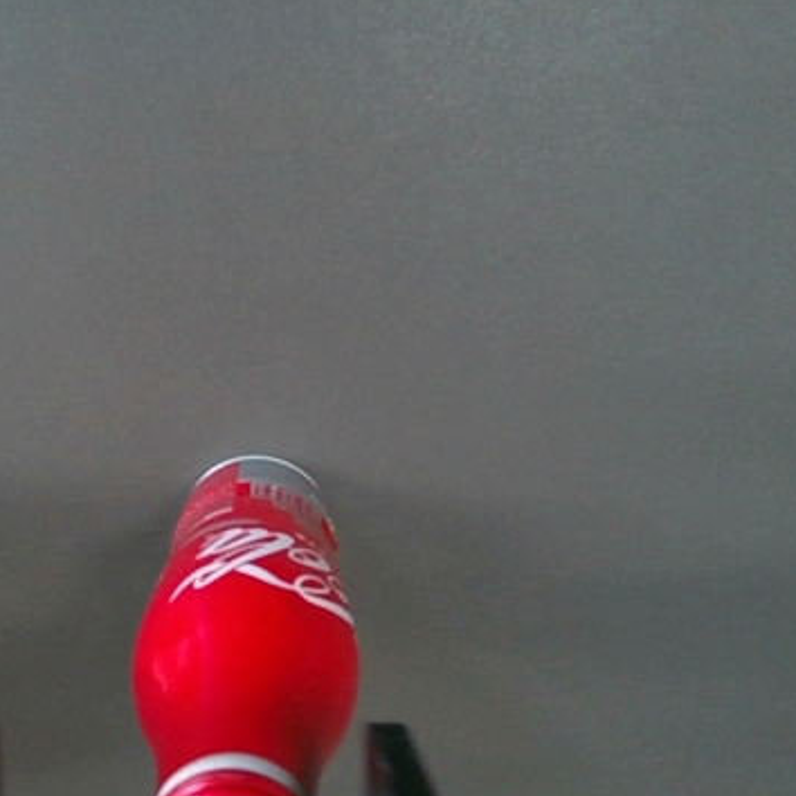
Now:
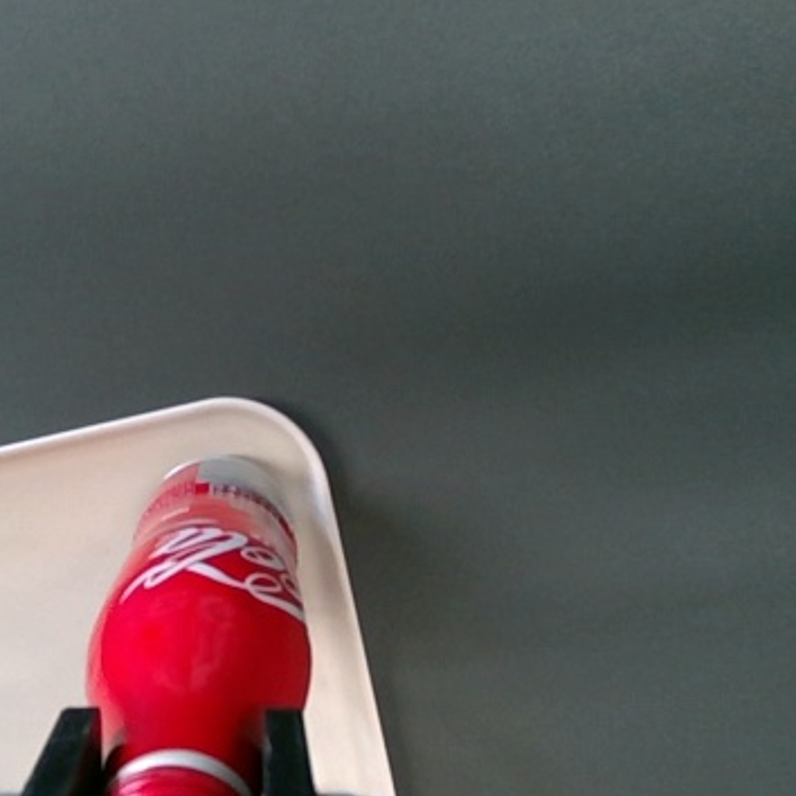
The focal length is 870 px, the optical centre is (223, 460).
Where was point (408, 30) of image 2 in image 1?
out of view
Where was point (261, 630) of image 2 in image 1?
moved
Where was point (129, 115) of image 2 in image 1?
out of view
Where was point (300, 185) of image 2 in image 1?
out of view
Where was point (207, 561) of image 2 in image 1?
moved
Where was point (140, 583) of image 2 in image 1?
moved
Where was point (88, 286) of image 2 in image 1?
out of view
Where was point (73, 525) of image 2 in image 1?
out of view
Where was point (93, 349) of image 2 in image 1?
out of view
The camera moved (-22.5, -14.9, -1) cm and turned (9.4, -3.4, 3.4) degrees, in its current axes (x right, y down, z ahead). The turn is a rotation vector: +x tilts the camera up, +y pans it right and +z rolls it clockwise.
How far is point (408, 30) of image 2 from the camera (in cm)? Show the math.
Same point in image 1: out of view, so can't triangulate
Depth by eye ≈ 28.6 cm
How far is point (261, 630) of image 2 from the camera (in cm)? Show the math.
Same point in image 1: it moved, so can't triangulate
Depth by eye ≈ 16.7 cm
